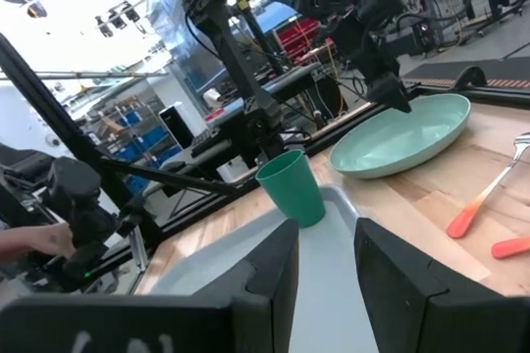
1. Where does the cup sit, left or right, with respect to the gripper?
Left for the cup.
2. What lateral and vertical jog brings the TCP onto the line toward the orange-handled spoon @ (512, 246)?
0.180 meters right and 0.099 meters down, then it's aligned.
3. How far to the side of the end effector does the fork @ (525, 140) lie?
Just about 0.285 meters right.
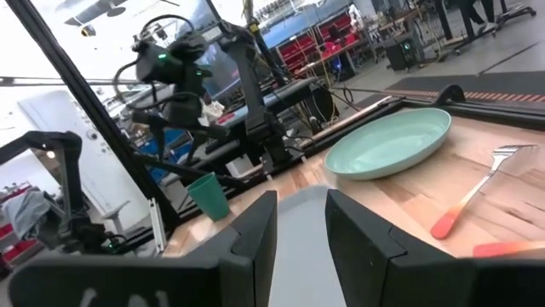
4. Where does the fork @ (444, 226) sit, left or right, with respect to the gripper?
Right for the fork @ (444, 226).
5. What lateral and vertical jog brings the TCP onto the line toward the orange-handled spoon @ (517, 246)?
0.219 meters right and 0.117 meters down, then it's aligned.
